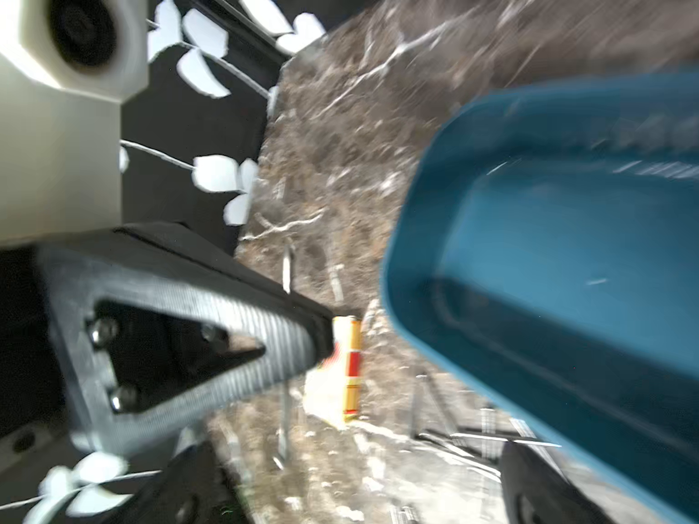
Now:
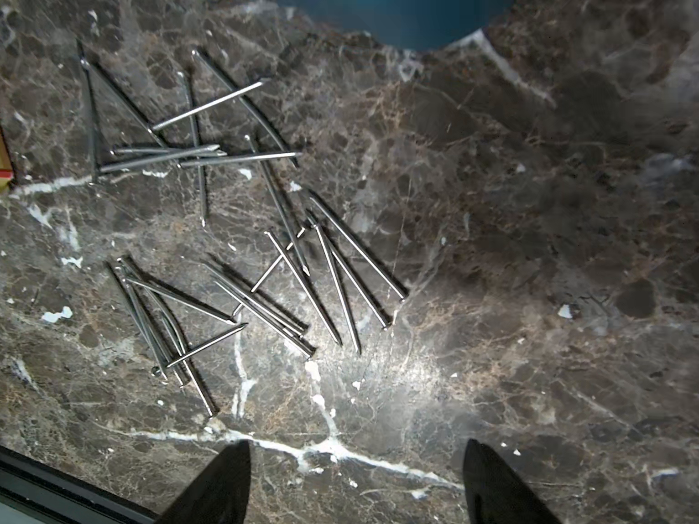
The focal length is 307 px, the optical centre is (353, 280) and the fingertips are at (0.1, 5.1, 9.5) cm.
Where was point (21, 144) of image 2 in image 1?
[365, 397]
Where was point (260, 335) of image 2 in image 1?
out of view
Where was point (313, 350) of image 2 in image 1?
out of view
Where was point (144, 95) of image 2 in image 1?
[453, 406]
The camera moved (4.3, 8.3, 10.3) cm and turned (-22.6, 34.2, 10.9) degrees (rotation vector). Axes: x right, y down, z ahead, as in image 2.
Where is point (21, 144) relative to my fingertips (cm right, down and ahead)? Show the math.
In image 1: (365, 397)
Lens distortion: small
Without the rotation = (365, 397) rotated by (22.6, -34.2, -10.9) degrees = (180, 290)
Parallax in x = 180 - 21 = 159 px
Pixels from centre = 180 - 353 = -173 px
Depth = (focal length · move right - pixels from centre · move ahead) / parallax = (307 · 4.3 - (-173) · 10.3) / 159 = (1320.1 - (-1781.9)) / 159 = 3102 / 159 = 19.5 cm
Right of the camera ≈ -21.1 cm
Down from the camera ≈ -8.1 cm
Offset = (right, down, depth) - fingertips = (-21.1, -8.1, 19.5) - (0.1, 5.1, 9.5) = (-21.2, -13.2, 10.0) cm
Between the fingers? no
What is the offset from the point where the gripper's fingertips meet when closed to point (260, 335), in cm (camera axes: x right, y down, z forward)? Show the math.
In image 1: out of view, so can't triangulate
Depth by eye ≈ 19.0 cm
Right of the camera ≈ -5.7 cm
Down from the camera ≈ 3.2 cm
Offset = (right, down, depth) - fingertips = (-5.7, 3.2, 19.0) - (0.1, 5.1, 9.5) = (-5.8, -1.9, 9.5) cm
Between the fingers? no
